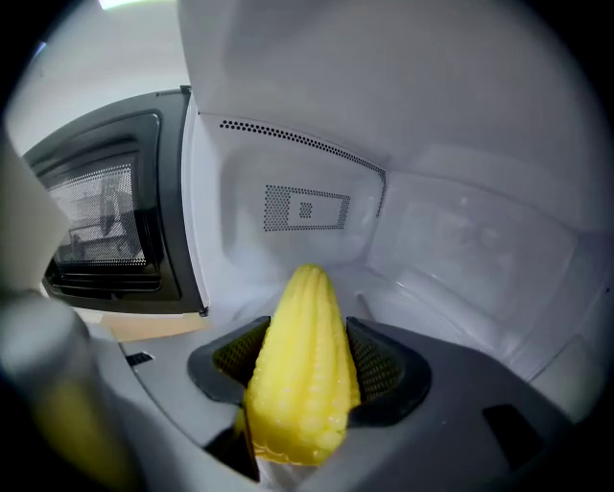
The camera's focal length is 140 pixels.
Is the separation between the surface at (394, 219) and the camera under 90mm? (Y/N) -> N.
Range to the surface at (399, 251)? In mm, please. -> 216mm.
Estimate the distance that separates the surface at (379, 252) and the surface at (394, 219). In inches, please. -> 2.5in.
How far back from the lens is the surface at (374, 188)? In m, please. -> 0.210m.
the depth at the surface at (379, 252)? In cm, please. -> 24.5cm.
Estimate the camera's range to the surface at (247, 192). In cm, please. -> 12.8cm.
